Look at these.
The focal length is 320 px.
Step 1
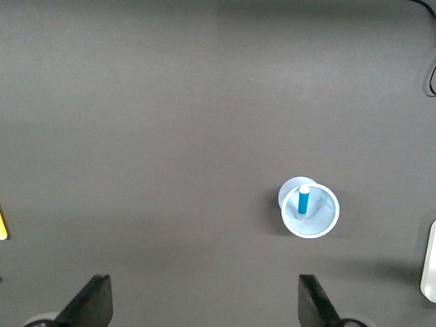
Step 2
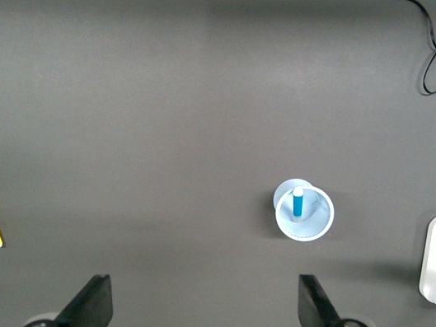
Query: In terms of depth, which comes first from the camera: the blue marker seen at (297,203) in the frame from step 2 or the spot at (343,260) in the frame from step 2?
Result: blue marker seen at (297,203) in the frame from step 2
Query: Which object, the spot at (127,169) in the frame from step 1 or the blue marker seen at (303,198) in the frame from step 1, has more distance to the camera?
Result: spot at (127,169) in the frame from step 1
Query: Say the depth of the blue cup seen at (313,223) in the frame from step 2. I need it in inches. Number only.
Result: 21.4
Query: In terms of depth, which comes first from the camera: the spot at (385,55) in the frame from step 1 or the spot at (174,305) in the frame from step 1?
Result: spot at (385,55) in the frame from step 1
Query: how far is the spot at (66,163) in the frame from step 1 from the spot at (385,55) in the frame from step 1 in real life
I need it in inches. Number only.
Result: 24.3
